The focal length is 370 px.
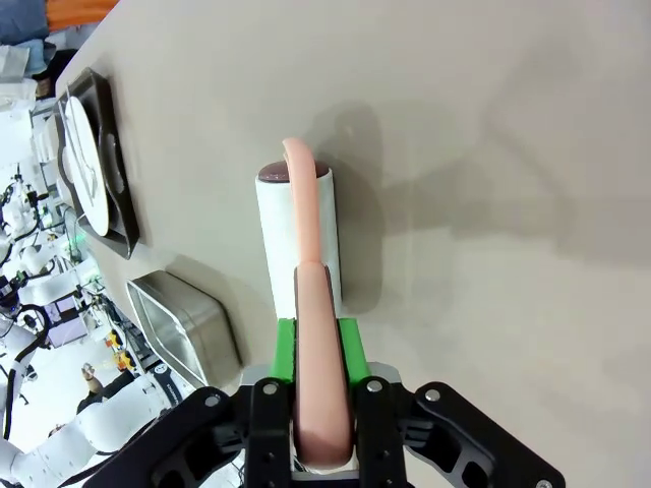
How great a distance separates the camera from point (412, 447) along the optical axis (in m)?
0.103

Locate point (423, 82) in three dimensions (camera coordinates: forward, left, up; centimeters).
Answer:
(16.1, -4.6, 8.1)

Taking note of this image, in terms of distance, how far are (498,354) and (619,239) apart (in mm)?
96

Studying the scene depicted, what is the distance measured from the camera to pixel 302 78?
0.674ft

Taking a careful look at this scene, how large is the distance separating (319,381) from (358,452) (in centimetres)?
3.2

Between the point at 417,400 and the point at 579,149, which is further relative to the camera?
the point at 579,149

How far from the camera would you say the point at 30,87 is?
39.81 inches

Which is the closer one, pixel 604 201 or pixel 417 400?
pixel 417 400

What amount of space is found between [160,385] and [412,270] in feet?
2.738

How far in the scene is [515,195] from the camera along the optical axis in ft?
0.506

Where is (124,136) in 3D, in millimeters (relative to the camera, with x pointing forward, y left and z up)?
(414, 264, 149)

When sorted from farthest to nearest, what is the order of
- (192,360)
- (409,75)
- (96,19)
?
(96,19), (192,360), (409,75)

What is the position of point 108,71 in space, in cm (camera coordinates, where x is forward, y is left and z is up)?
(39.2, 29.4, 24.1)

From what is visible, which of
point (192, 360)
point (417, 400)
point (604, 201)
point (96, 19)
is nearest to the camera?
point (417, 400)

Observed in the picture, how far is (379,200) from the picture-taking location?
20.6 centimetres

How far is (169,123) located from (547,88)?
1.066 ft

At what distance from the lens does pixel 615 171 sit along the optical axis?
0.118 metres

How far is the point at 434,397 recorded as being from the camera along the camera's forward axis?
9.9 cm

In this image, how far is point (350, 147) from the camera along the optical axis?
204 millimetres

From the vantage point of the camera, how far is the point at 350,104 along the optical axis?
19.3cm

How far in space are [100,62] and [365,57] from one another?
17.51 inches

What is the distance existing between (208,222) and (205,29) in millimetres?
177

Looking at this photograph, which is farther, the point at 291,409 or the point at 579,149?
the point at 579,149
